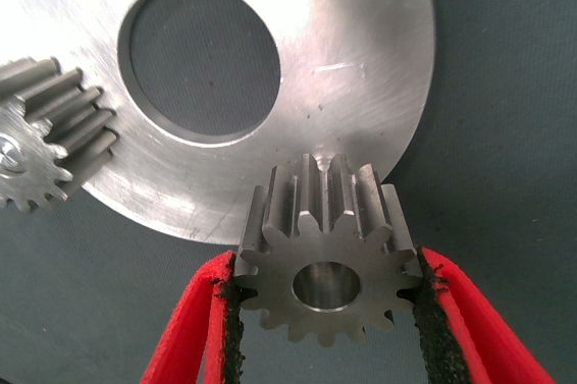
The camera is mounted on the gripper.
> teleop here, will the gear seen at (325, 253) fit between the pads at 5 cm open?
yes
